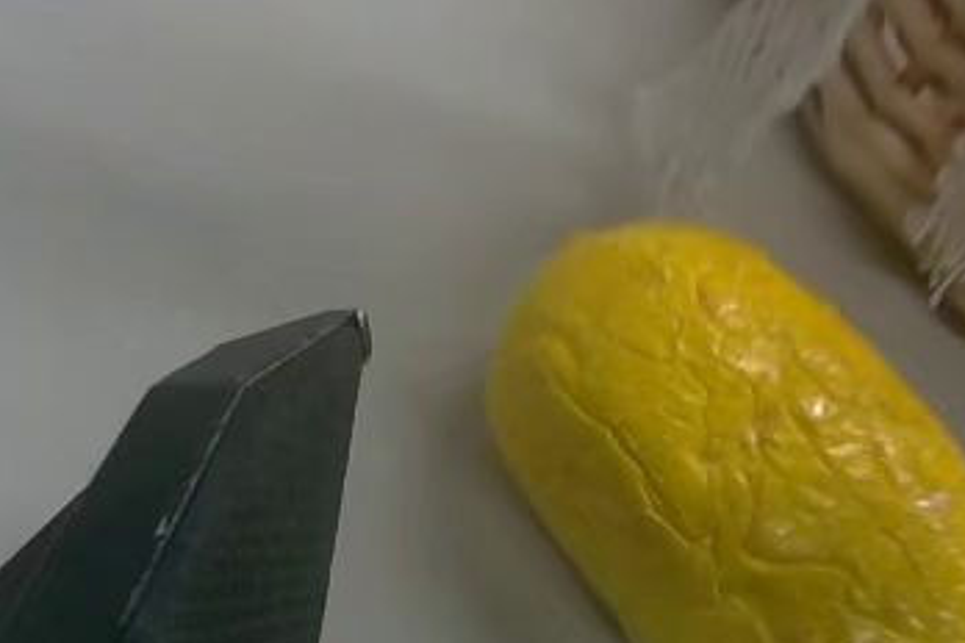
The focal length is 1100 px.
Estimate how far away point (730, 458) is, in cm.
12.6
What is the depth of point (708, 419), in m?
0.127
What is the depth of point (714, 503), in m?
0.124
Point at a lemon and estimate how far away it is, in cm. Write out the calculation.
Pixel: (794, 544)
Opposite edges: (631, 641), (906, 386)
Size in pixels = sqrt((906 - 631)^2 + (641 - 386)^2) = 375 px
True size: about 4.6 cm
Depth = focal length * true size / size in pixels = 1100 * 4.6 / 375 = 13.5 cm
